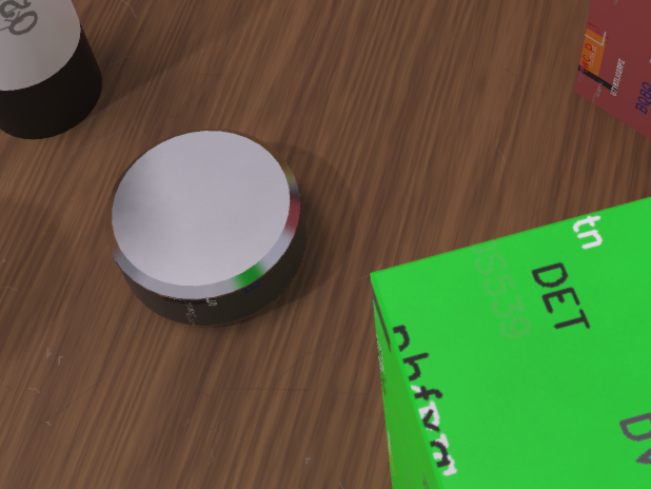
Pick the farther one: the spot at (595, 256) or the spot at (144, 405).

spot at (144, 405)

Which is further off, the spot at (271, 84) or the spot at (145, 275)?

spot at (271, 84)

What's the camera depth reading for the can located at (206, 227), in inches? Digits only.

17.7

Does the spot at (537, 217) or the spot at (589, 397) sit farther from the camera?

spot at (537, 217)

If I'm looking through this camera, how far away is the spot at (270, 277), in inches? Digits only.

17.6

